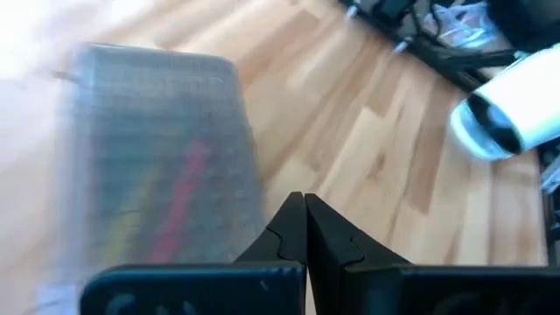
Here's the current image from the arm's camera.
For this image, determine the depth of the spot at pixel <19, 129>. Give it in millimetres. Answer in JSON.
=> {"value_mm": 228}
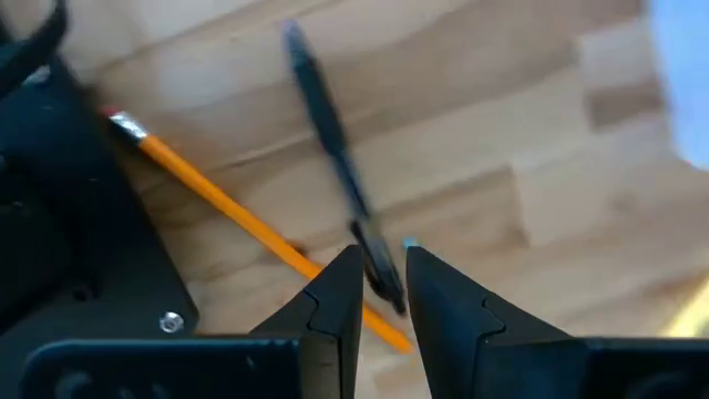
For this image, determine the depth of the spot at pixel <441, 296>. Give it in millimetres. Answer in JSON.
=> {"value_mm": 80}
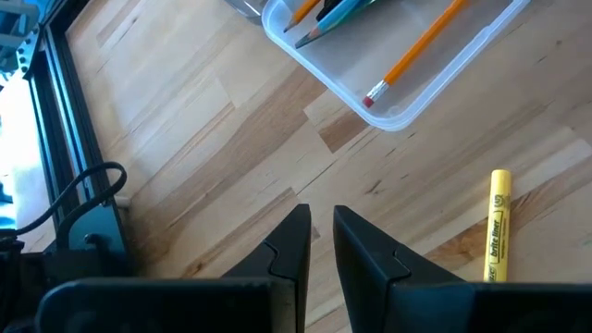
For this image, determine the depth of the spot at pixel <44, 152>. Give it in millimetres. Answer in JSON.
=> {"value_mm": 372}
